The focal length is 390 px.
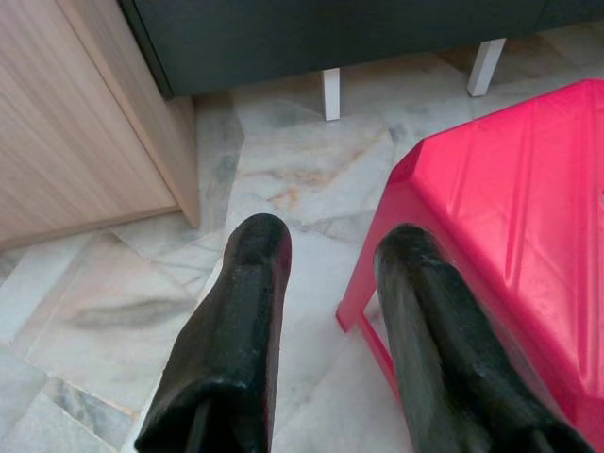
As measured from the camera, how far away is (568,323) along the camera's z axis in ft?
0.776

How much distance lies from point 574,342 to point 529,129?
0.196 m

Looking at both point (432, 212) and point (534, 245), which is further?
point (432, 212)

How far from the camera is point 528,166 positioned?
31.5cm

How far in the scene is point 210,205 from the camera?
87.8 cm

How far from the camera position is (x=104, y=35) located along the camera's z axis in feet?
1.705

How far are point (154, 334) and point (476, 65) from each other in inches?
38.42

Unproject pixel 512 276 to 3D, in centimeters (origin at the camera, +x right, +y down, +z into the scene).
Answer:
(14.1, 3.4, 25.6)

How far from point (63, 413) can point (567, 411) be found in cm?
74.6

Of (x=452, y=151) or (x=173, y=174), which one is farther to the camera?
(x=173, y=174)

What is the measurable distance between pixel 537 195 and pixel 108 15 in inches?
23.69

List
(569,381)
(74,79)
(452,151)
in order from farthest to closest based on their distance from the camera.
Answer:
(74,79)
(452,151)
(569,381)

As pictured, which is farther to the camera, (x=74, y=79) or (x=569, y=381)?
(x=74, y=79)

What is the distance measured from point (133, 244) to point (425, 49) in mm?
746

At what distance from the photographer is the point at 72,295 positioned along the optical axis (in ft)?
2.547

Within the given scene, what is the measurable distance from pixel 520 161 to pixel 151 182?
0.605 m

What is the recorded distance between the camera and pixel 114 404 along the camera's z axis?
2.154ft

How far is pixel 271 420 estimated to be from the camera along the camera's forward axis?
7.1 cm

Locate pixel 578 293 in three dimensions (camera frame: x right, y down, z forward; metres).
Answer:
(0.180, 0.044, 0.248)

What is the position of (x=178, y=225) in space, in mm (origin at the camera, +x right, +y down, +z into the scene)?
(-282, -5, 854)

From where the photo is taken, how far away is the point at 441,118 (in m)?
0.982

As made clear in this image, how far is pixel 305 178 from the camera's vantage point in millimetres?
903

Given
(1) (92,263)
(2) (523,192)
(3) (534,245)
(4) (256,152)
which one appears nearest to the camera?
(3) (534,245)
